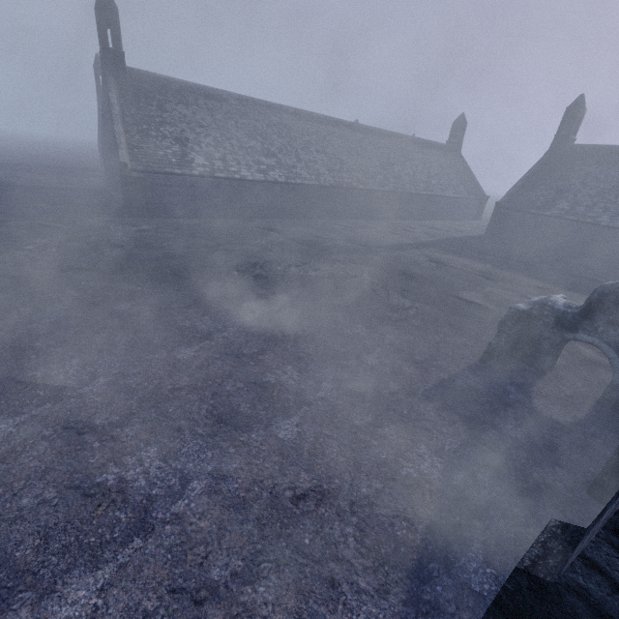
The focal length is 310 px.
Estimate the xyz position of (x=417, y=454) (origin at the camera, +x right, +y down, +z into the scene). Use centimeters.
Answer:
(195, 262, 560)

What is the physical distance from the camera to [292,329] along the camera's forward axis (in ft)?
30.2

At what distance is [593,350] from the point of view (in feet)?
33.8

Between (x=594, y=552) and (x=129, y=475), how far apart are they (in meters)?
5.28

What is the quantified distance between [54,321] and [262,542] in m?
7.78

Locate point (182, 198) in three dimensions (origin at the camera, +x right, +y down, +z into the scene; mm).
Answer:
(-8887, -7738, 21625)

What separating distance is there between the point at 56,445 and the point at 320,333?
627 cm

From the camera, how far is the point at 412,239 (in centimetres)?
2470

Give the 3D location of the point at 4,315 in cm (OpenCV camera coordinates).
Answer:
(-795, 16, 806)

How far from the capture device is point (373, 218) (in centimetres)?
3272

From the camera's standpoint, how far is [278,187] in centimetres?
2525

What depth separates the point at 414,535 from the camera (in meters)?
4.32

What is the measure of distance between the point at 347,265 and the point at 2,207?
2071 cm

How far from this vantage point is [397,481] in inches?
199

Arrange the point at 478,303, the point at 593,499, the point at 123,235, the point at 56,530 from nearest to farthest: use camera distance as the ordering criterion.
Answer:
1. the point at 56,530
2. the point at 593,499
3. the point at 478,303
4. the point at 123,235

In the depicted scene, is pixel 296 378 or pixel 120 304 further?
pixel 120 304

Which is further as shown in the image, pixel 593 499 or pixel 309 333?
pixel 309 333

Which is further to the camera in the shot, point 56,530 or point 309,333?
point 309,333

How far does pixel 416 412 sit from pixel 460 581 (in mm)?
2991

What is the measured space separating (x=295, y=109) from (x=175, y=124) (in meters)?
12.7

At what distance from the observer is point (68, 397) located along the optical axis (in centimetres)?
584

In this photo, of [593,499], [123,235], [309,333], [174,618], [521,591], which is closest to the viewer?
[521,591]

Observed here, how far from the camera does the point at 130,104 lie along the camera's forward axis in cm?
2086
